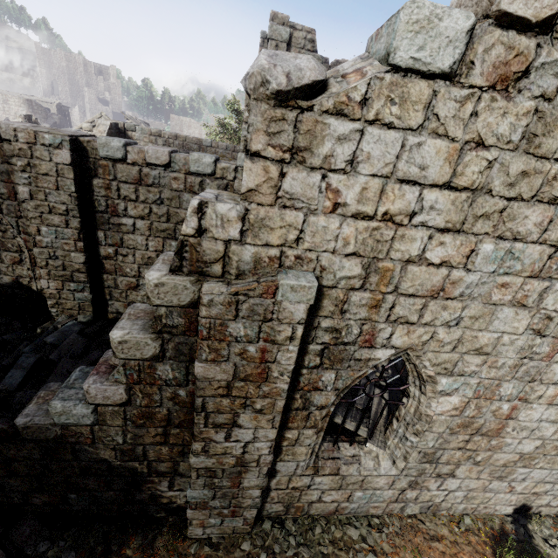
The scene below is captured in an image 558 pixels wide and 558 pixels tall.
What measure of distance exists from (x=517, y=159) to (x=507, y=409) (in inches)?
179

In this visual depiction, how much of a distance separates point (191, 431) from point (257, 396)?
1627 mm

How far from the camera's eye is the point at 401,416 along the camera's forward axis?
5.54 metres

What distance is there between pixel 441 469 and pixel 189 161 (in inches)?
365

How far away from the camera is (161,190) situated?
764 centimetres

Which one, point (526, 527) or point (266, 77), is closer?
point (266, 77)

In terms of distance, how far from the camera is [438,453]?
5636mm

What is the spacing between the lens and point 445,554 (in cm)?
598

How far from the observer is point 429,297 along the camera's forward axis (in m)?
3.89

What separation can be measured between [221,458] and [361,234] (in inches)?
162

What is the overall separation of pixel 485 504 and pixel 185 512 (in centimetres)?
690

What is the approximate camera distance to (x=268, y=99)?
2.61 m

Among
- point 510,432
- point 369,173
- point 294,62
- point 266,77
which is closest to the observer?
point 266,77

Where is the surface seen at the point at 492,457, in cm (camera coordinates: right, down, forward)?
(442, 368, 580)

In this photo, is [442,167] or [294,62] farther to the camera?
[442,167]

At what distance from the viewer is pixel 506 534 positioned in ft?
21.0

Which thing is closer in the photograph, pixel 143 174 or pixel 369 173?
pixel 369 173

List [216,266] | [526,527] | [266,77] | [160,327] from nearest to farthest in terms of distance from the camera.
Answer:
[266,77] → [216,266] → [160,327] → [526,527]

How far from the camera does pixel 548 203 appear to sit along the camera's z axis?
3374mm

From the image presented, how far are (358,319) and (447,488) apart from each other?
538cm

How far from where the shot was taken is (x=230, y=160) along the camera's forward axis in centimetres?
2041

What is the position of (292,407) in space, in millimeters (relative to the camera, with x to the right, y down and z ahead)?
(221, 2131, 4654)

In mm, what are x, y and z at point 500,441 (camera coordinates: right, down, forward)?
(4416, 3226, 5570)
